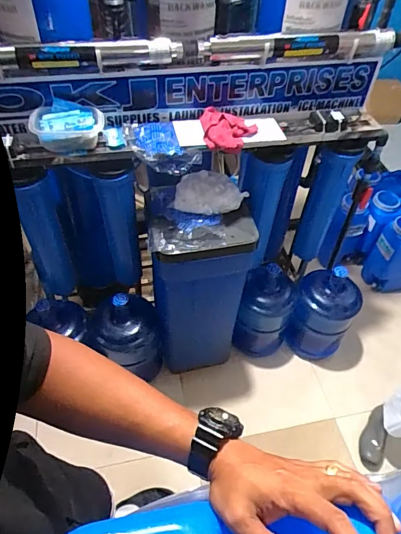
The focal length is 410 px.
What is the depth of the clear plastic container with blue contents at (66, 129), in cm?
104.9
